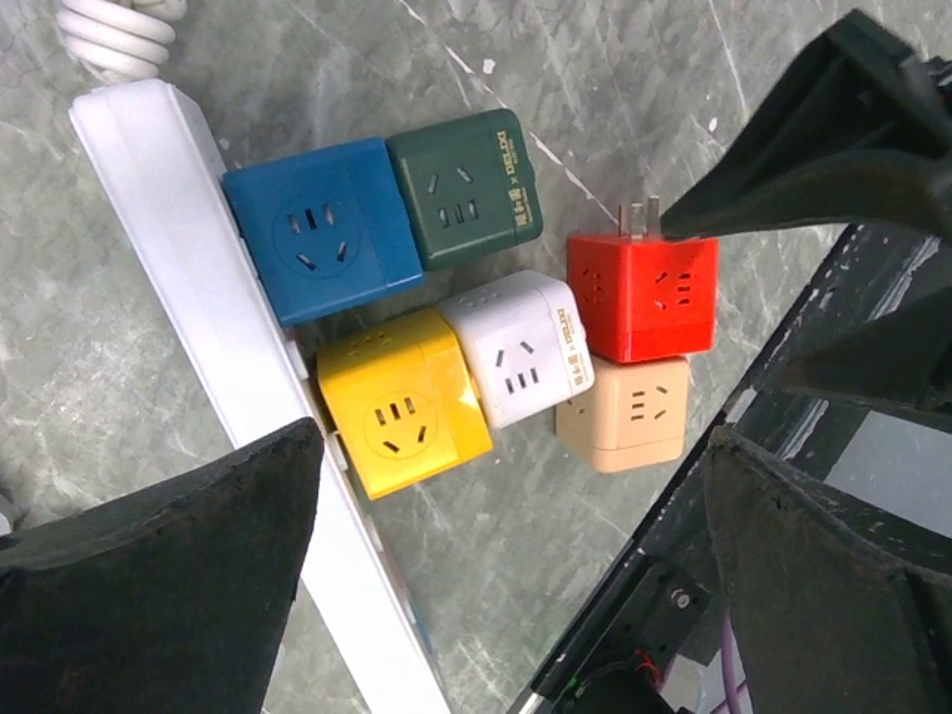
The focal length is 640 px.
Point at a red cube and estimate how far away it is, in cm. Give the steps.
Position in the image: (640, 278)
Edges: (643, 238), (643, 360)
Size in pixels = 360 − 238 = 122 px
Actual size ≈ 6.0 cm
Distance = focal length × actual size ÷ size in pixels = 640 × 6.0 ÷ 122 = 31.5 cm
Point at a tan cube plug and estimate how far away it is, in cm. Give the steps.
Position in the image: (622, 420)
Edges: (557, 415), (686, 415)
Size in pixels = 686 − 557 = 129 px
Actual size ≈ 7.1 cm
Distance = focal length × actual size ÷ size in pixels = 640 × 7.1 ÷ 129 = 35.2 cm
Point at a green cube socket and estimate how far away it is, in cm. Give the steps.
Position in the image: (460, 159)
Edges: (449, 121), (487, 254)
Size in pixels = √((487 − 449)² + (254 − 121)²) = 138 px
Actual size ≈ 5.6 cm
Distance = focal length × actual size ÷ size in pixels = 640 × 5.6 ÷ 138 = 26.0 cm
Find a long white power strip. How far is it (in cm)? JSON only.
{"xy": [140, 125], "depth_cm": 19.4}
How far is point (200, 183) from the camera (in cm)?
20.4
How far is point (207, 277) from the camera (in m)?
0.212
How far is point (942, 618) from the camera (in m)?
0.061
